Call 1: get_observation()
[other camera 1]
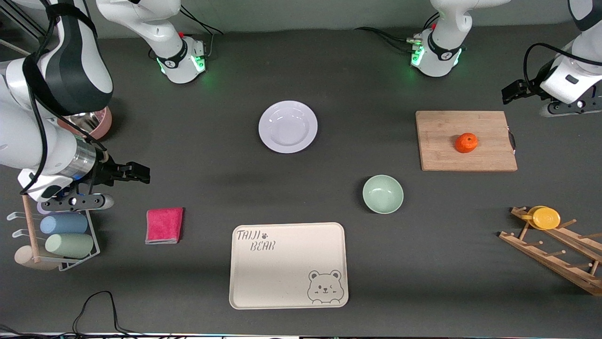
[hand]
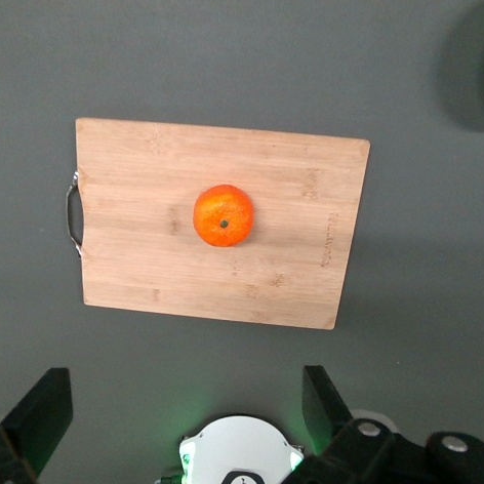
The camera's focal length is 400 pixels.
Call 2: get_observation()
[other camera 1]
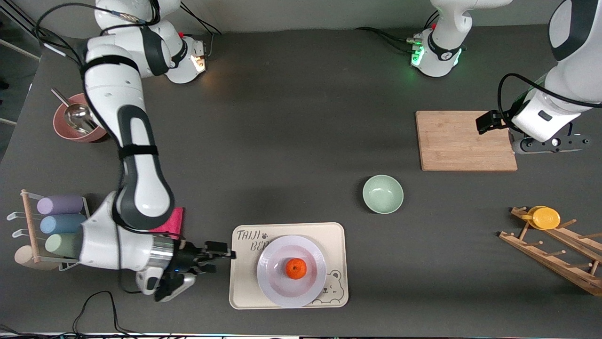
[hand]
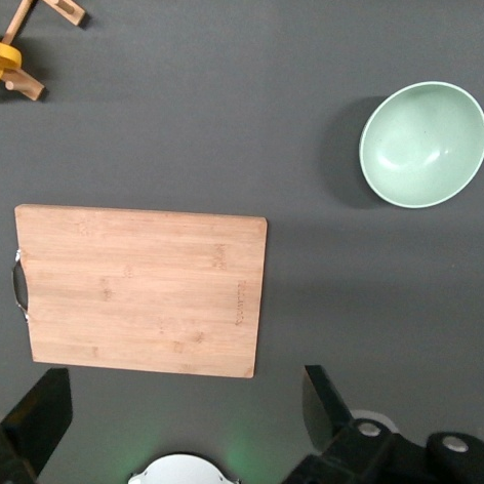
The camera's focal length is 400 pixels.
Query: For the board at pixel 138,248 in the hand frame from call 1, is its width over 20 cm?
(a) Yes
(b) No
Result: a
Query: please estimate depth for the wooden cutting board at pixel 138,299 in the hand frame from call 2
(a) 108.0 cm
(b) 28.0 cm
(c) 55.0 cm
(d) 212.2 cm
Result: c
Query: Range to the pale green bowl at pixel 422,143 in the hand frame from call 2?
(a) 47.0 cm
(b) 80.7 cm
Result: a
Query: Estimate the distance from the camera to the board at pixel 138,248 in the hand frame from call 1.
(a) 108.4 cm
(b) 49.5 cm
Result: b
